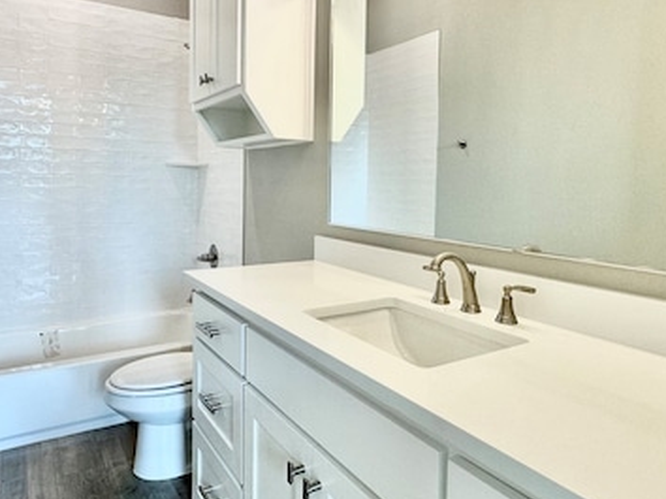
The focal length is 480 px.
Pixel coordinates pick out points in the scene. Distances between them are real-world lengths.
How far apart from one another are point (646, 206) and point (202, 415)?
129 cm

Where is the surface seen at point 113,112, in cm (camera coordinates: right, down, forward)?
(-128, -81, 268)

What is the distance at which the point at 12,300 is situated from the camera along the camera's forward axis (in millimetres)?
2522

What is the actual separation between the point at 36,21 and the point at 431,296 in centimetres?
252

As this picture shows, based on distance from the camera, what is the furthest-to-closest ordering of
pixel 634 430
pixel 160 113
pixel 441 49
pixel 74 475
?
pixel 160 113 > pixel 74 475 > pixel 441 49 > pixel 634 430

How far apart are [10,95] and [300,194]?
1710mm

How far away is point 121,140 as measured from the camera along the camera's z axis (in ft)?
8.94

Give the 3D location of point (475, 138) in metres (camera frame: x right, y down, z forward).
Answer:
(0.38, -0.31, 1.28)

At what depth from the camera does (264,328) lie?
1.08 meters

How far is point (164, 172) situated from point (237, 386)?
2.02 meters

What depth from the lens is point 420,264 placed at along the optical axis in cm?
138

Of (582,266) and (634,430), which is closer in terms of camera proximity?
(634,430)

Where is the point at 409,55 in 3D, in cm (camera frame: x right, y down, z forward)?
(23, -61, 145)

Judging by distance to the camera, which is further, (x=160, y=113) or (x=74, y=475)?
(x=160, y=113)

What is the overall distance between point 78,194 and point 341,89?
1.78 metres

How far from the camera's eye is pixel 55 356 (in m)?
2.62

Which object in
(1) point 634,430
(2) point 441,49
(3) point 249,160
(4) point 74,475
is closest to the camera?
(1) point 634,430

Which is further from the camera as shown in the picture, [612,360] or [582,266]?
[582,266]

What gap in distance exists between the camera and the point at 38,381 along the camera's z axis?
2.15 meters

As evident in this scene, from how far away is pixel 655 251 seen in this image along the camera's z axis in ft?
3.04

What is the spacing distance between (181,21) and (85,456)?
2.40m

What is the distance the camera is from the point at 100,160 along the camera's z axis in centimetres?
268

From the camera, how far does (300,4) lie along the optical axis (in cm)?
171
